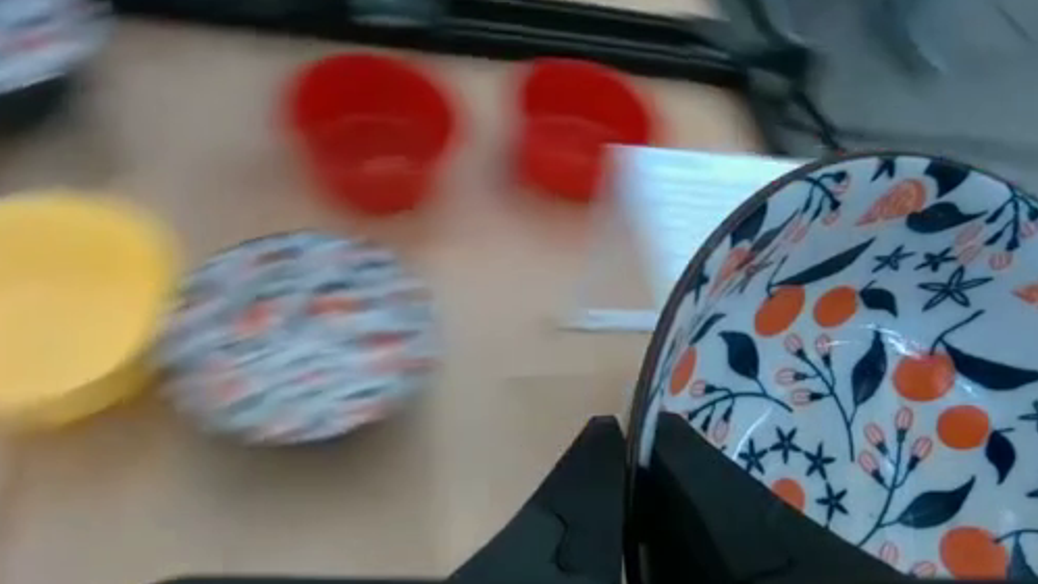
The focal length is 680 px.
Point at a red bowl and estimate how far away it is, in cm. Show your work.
Pixel: (373, 123)
Edge pixels: (285, 105), (444, 154)
Size in pixels = sqrt((444 - 285)^2 + (154 - 105)^2) = 166 px
True size: about 10.7 cm
Depth = focal length * true size / size in pixels = 680 * 10.7 / 166 = 43.8 cm
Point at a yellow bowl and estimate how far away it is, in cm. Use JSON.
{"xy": [30, 277], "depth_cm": 34.3}
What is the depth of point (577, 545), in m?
0.064
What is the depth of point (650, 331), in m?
0.440
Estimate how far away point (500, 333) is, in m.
0.410
